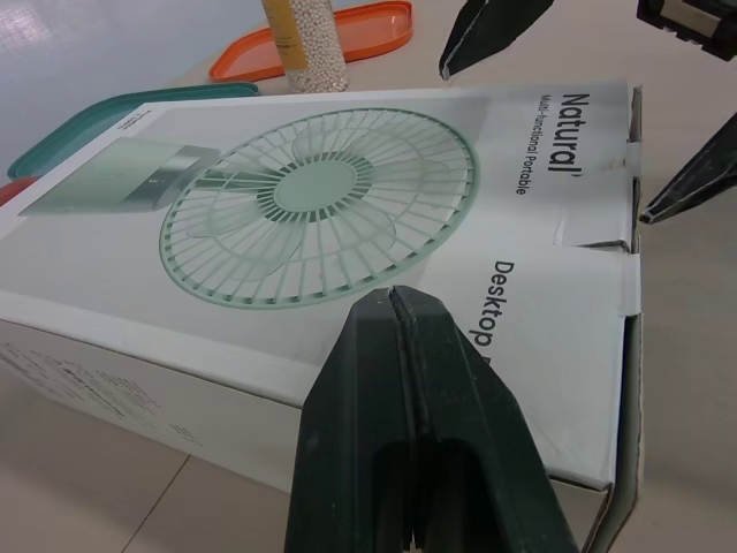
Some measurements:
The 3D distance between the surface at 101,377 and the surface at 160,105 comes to 7 in.
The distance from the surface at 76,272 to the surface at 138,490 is 4 in.
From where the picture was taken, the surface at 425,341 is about 3 in away.
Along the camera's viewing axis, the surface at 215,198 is 7 in out.
